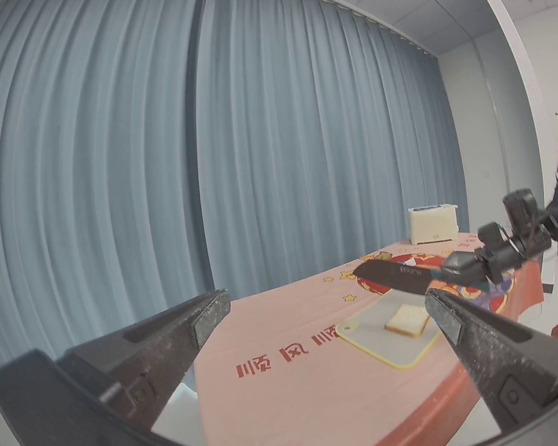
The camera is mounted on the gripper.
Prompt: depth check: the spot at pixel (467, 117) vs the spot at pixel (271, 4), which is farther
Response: spot at pixel (467, 117)

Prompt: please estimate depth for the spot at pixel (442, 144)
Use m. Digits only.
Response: 1.95

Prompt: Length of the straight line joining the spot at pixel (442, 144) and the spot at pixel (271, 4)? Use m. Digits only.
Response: 2.38

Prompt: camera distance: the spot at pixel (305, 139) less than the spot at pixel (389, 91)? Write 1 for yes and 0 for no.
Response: 1

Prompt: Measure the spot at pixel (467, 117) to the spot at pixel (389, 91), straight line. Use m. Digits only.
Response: 1.54

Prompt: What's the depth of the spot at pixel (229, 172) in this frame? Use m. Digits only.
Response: 1.13

